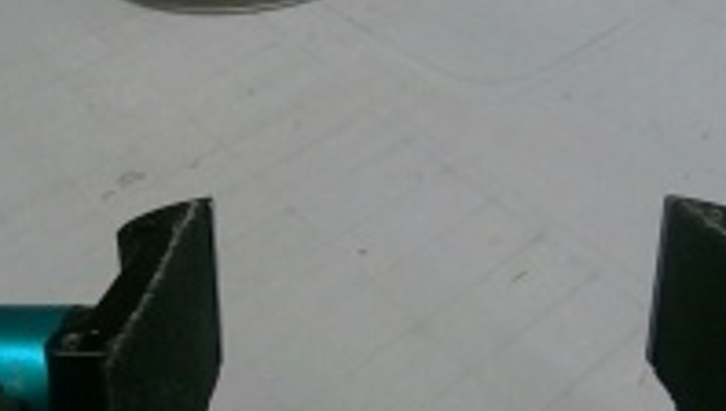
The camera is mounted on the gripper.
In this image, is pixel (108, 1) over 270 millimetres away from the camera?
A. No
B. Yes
B
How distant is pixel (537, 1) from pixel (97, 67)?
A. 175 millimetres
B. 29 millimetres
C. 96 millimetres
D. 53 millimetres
A
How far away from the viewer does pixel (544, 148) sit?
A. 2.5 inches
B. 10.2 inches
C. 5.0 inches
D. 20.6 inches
B
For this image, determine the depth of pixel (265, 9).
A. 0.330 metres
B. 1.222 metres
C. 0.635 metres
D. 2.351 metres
A
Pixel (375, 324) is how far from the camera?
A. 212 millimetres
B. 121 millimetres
A
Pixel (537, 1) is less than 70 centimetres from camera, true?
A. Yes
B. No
A
